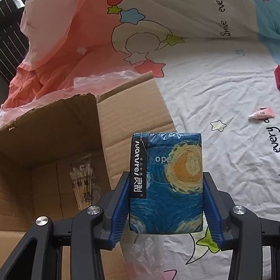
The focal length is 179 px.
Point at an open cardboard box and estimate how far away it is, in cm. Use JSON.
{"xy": [39, 147], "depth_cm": 27.3}
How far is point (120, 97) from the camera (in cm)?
20.0
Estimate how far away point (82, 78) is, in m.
0.368
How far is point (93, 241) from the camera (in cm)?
5.8
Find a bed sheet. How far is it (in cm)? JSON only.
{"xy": [230, 112], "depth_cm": 37.9}
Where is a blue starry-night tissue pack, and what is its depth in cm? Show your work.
Pixel: (167, 179)
Edge pixels: (129, 183), (202, 183)
Apparent span = 202 - 129 = 73 px
Real span: about 4.4 cm
Depth = focal length * real span / apparent span = 179 * 4.4 / 73 = 10.8 cm
